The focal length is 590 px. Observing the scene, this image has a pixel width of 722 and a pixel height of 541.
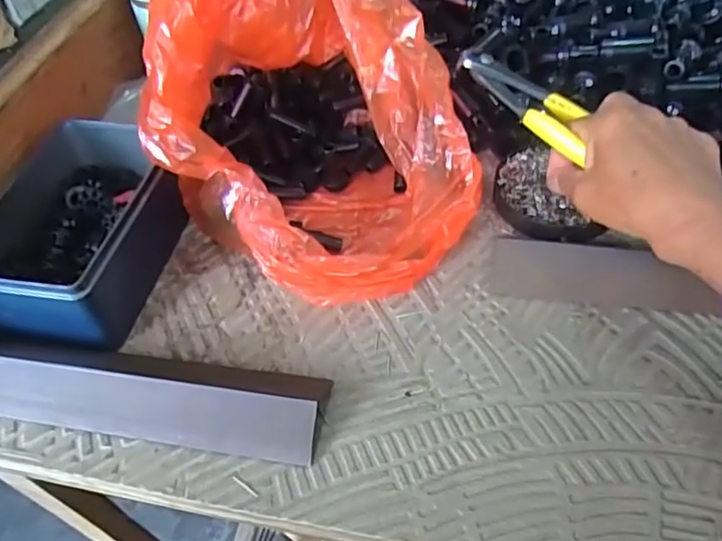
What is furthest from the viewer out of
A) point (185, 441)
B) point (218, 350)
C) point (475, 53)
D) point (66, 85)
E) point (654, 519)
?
point (66, 85)

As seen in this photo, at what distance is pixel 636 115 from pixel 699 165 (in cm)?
4.4

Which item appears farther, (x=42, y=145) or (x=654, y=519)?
(x=42, y=145)

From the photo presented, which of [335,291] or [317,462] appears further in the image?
[335,291]

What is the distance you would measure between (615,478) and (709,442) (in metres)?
0.05

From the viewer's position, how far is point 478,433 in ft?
1.03

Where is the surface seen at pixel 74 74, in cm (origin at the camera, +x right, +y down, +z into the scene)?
(-21.9, -15.0, 44.2)

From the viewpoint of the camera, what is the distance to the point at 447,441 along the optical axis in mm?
314

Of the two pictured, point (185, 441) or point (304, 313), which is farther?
point (304, 313)

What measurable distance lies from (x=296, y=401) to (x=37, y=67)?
30.2 cm

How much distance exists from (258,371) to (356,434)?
2.73 inches

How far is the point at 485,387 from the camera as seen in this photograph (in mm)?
332

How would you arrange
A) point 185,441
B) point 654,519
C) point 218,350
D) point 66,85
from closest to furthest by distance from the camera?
point 654,519 < point 185,441 < point 218,350 < point 66,85

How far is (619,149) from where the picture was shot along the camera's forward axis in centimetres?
32.5

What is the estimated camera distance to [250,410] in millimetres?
310

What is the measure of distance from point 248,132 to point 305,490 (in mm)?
271

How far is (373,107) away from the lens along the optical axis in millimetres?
414

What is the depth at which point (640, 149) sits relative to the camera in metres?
0.32

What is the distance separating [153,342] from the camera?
14.21 inches

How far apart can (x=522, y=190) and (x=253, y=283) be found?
19.6 centimetres

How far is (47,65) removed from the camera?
0.41 m

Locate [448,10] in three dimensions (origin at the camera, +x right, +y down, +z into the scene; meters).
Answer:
(0.072, -0.214, 0.479)

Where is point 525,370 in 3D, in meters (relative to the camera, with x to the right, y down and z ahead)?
(0.092, 0.056, 0.338)
